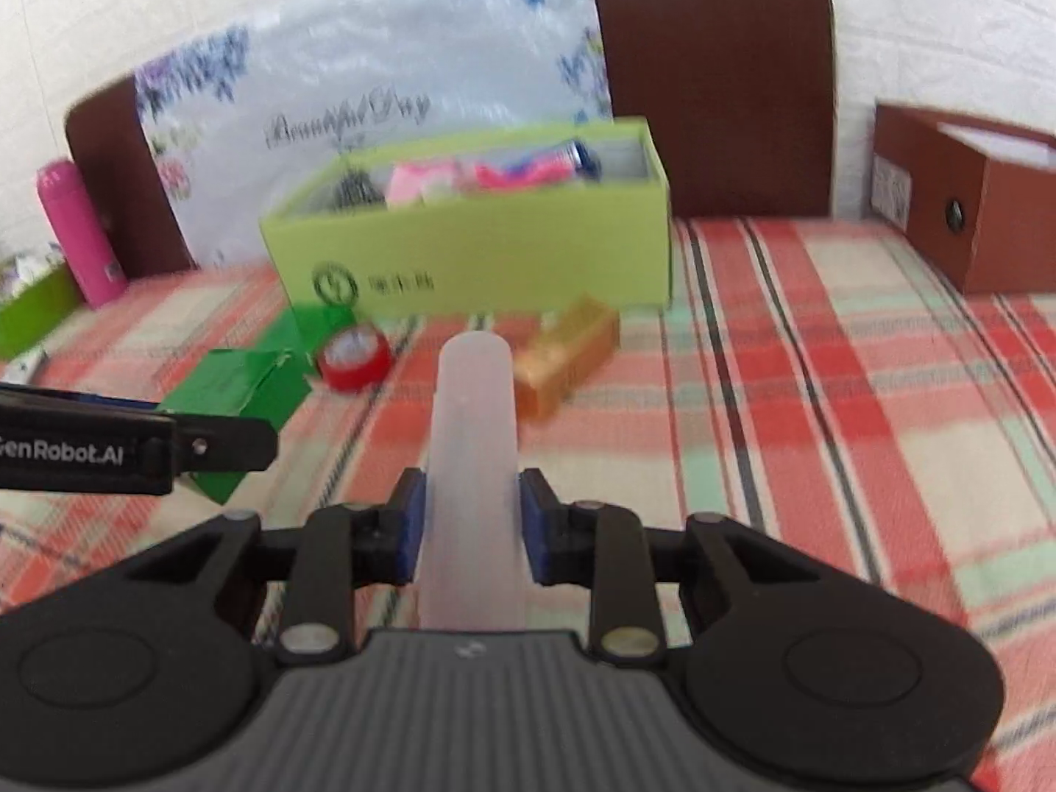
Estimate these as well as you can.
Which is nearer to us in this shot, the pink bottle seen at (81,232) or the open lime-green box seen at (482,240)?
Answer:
the open lime-green box
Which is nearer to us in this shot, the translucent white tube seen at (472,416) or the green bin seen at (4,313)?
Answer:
the translucent white tube
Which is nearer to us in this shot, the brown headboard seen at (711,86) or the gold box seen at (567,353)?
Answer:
the gold box
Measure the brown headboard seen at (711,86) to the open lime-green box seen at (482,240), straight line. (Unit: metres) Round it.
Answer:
0.25 m
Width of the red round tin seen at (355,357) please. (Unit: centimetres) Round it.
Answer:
5 cm
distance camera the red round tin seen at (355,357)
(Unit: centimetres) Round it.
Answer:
33 cm
